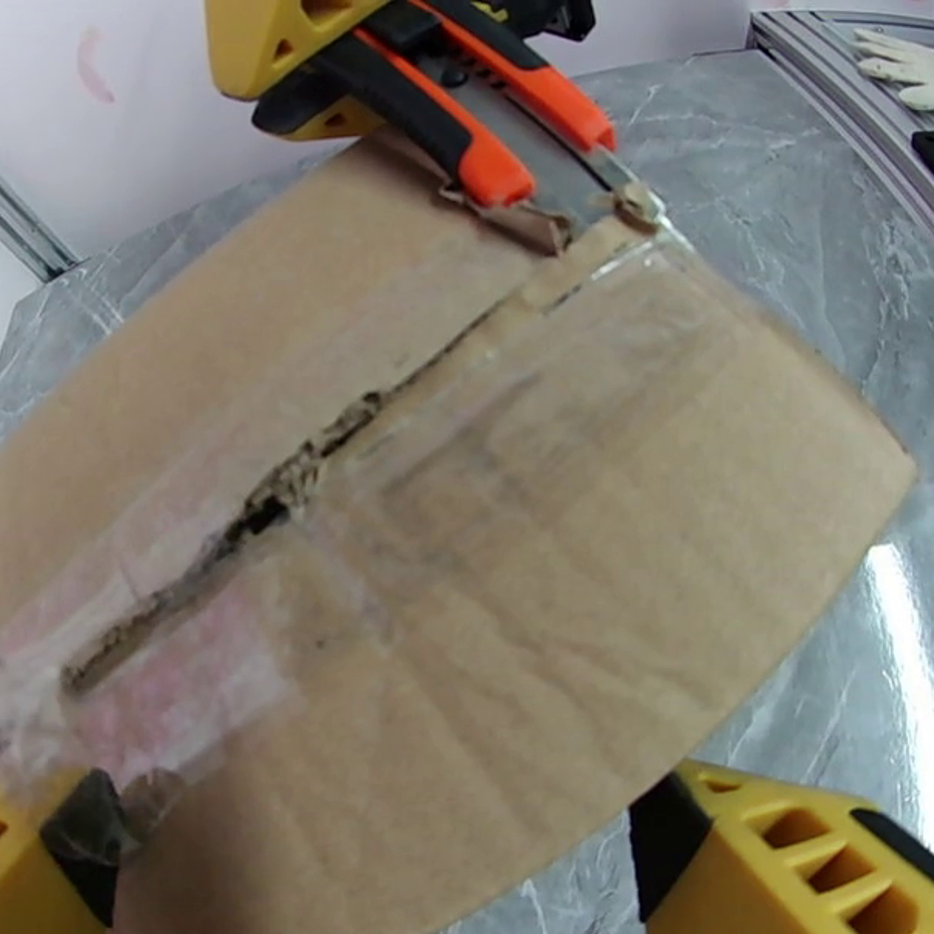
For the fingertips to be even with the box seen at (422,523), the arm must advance 15 millimetres.
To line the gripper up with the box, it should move 3 millimetres right and 41 millimetres up.
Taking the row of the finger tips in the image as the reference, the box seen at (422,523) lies above it.
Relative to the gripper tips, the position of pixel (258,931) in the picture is lower.
